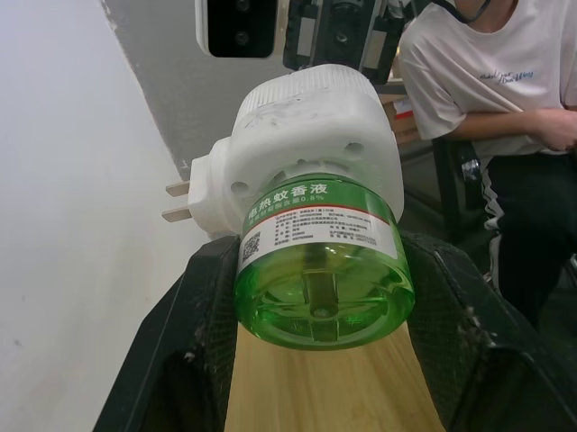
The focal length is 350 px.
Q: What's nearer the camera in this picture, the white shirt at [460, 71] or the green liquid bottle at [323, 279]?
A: The green liquid bottle
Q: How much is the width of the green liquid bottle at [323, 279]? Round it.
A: Approx. 4 centimetres
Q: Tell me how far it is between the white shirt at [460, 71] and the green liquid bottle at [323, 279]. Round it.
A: Approx. 99 centimetres
